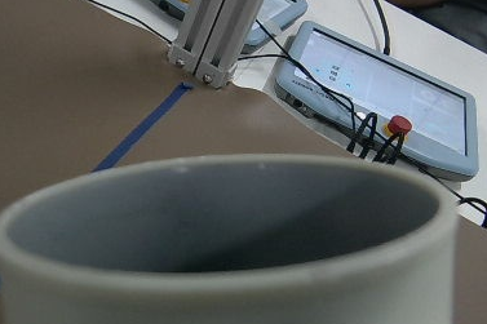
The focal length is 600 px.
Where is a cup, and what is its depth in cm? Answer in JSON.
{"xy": [216, 311], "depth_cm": 8.3}
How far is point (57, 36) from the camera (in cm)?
60.4
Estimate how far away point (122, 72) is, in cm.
59.3
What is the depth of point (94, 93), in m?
0.558
